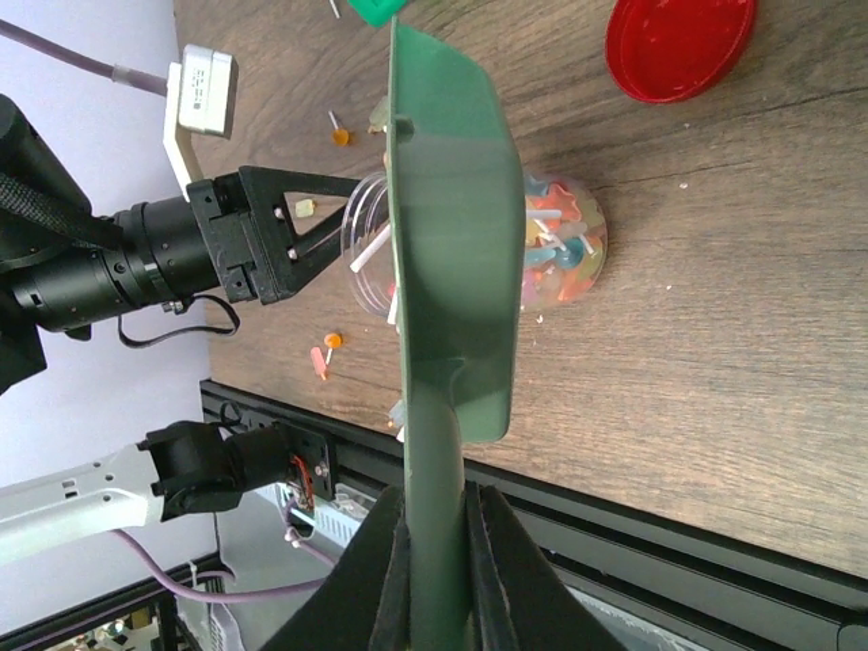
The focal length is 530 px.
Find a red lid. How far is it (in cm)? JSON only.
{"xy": [670, 48], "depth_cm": 24.8}
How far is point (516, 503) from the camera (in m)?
0.358
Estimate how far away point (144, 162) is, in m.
0.768
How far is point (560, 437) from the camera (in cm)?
32.3
